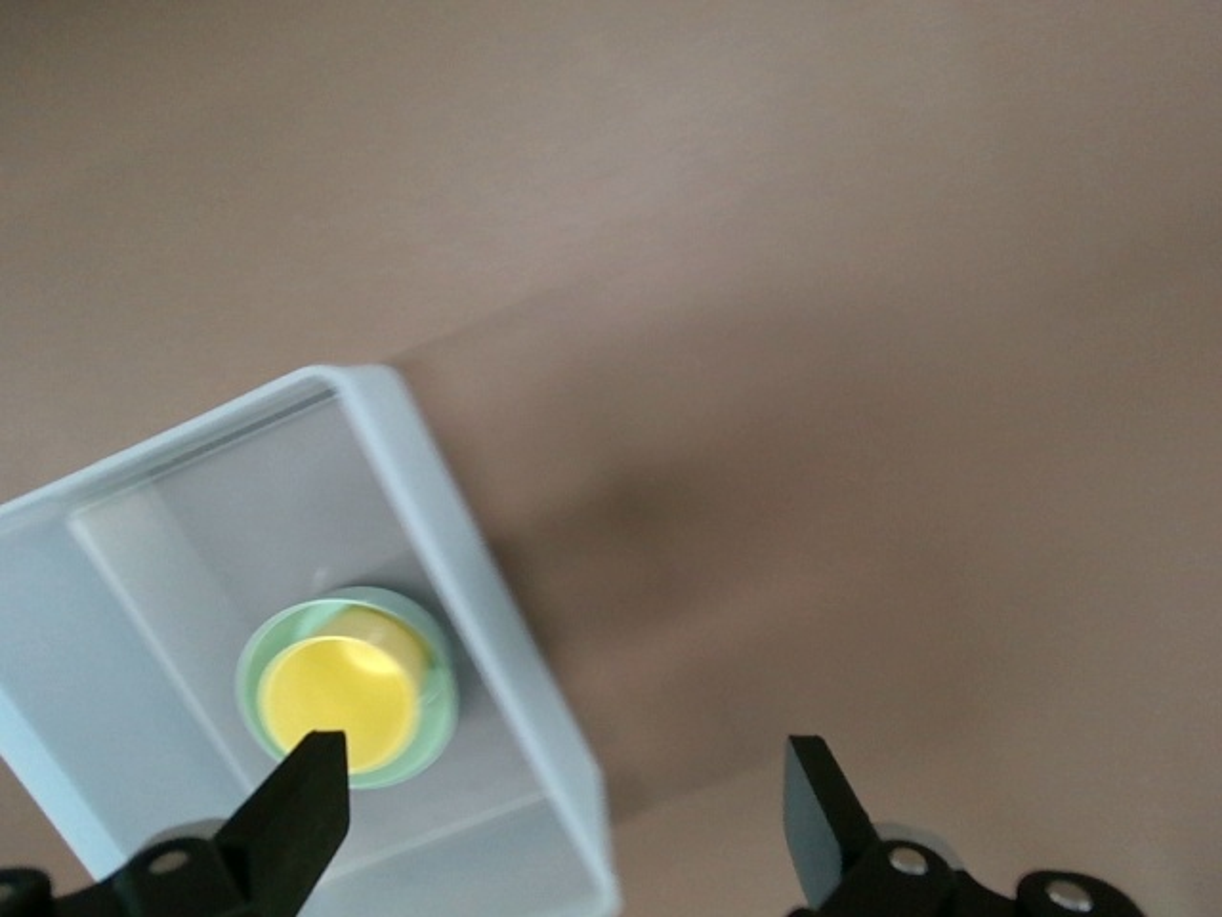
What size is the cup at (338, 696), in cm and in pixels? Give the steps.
Actual size ~ 11.7 cm
Edge pixels: (249, 726), (450, 659)
Size in the image = sqrt((450 - 249)**2 + (726 - 659)**2) = 212 px
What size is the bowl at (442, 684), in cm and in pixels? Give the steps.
Actual size ~ 11.9 cm
Edge pixels: (248, 729), (452, 658)
Size in the image = sqrt((452 - 248)**2 + (729 - 658)**2) = 216 px
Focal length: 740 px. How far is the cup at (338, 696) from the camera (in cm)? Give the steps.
Depth = focal length * actual size / size in the image = 740 * 11.7 / 212 = 40.8 cm
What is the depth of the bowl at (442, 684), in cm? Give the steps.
Depth = focal length * actual size / size in the image = 740 * 11.9 / 216 = 40.8 cm
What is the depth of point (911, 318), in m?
0.41
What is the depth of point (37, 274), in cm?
40.2
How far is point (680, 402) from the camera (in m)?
0.42
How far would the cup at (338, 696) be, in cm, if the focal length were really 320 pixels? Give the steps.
Depth = focal length * actual size / size in the image = 320 * 11.7 / 212 = 17.7 cm
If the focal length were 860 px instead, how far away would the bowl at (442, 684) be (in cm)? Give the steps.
Depth = focal length * actual size / size in the image = 860 * 11.9 / 216 = 47.4 cm
